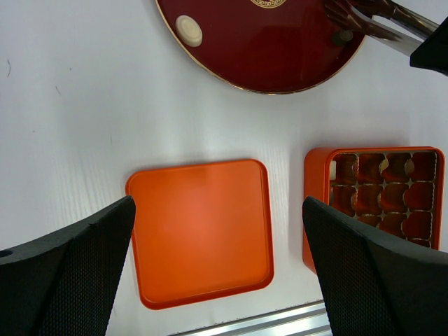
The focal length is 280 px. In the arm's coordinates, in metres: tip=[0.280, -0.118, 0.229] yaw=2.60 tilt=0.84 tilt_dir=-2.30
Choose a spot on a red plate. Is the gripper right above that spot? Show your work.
Red plate: at (263, 47)
Going straight down, the gripper lands at: (186, 174)
Error right in the image ~ 0.101 m
Error up in the image ~ 0.167 m
Image right, in the arm's axes = (cos(yaw), sin(yaw)) = (cos(2.60), sin(2.60)) = (-0.857, 0.516)
Image up, in the arm's axes = (-sin(yaw), cos(yaw)) = (-0.516, -0.857)
Move = error right * image right + error up * image up = 0.101 * (-0.857, 0.516) + 0.167 * (-0.516, -0.857) = (-0.173, -0.091) m
New position = tip + move = (0.280, -0.118) + (-0.173, -0.091) = (0.107, -0.209) m
Length of the move = sqrt((-0.173)**2 + (-0.091)**2) = 0.195 m
Lined up (within 0.02 m)? 0.195 >= 0.02, so no
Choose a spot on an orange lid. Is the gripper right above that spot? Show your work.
Orange lid: at (203, 236)
Going straight down, the gripper lands at: (186, 174)
Error right in the image ~ 0.023 m
Error up in the image ~ -0.084 m
Image right, in the arm's axes = (cos(yaw), sin(yaw)) = (cos(2.60), sin(2.60)) = (-0.857, 0.516)
Image up, in the arm's axes = (-sin(yaw), cos(yaw)) = (-0.516, -0.857)
Move = error right * image right + error up * image up = 0.023 * (-0.857, 0.516) + (-0.084) * (-0.516, -0.857) = (0.024, 0.084) m
New position = tip + move = (0.280, -0.118) + (0.024, 0.084) = (0.304, -0.034) m
Length of the move = sqrt(0.024**2 + 0.084**2) = 0.087 m
Lined up (within 0.02 m)? 0.087 >= 0.02, so no
